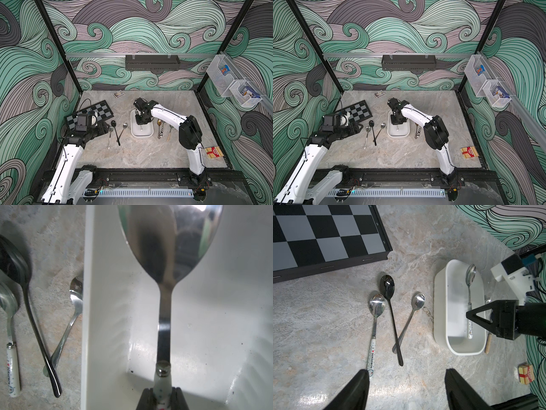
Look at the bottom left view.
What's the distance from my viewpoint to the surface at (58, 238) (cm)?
17.3 cm from the camera.
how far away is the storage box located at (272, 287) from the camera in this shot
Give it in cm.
The storage box located at (272, 287) sits about 11.6 cm away.
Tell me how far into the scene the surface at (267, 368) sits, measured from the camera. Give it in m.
The depth is 0.110 m.
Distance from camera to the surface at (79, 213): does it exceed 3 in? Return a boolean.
True
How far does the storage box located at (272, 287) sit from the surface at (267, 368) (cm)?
My estimate is 6.9 cm.
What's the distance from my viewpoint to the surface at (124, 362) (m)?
Roughly 0.180 m.
